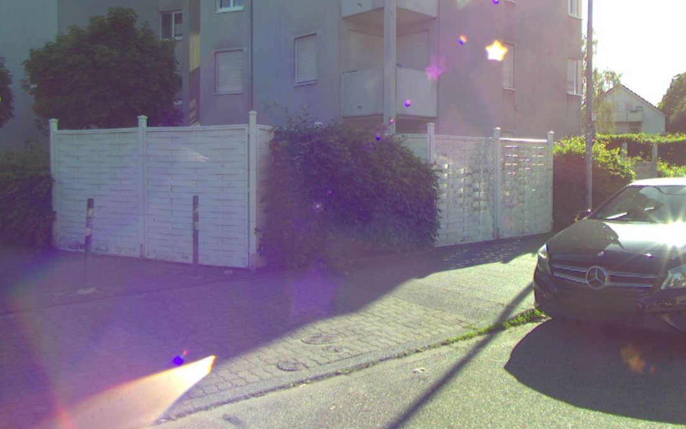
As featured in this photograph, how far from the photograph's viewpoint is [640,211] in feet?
24.9

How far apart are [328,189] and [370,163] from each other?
3.02ft

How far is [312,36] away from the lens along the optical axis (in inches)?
727

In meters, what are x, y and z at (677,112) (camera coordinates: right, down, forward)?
(39.11, -11.45, 72.64)

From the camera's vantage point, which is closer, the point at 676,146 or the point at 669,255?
the point at 669,255

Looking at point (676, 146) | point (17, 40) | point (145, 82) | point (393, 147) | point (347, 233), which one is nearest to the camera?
point (347, 233)

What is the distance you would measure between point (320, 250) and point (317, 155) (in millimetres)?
1206

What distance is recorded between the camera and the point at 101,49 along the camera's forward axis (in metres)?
14.6

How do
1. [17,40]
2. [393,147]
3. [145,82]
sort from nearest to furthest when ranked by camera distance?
1. [393,147]
2. [145,82]
3. [17,40]

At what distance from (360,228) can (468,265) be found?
1.57 metres

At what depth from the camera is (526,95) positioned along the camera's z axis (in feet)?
66.2

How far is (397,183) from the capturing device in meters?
9.19

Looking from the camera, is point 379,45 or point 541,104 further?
point 541,104

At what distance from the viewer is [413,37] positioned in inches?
713

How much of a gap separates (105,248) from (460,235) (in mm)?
5778

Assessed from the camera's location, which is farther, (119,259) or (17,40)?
(17,40)

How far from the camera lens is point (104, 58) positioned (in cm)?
1459

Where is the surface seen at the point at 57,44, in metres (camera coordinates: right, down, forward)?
(-7.07, -4.04, 15.22)

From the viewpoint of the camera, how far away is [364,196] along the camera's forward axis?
8673 mm

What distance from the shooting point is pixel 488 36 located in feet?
61.3

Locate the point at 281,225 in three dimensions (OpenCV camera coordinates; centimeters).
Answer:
(-81, 14, 825)

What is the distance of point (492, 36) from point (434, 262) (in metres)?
11.9

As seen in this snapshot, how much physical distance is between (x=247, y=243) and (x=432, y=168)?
10.7 ft
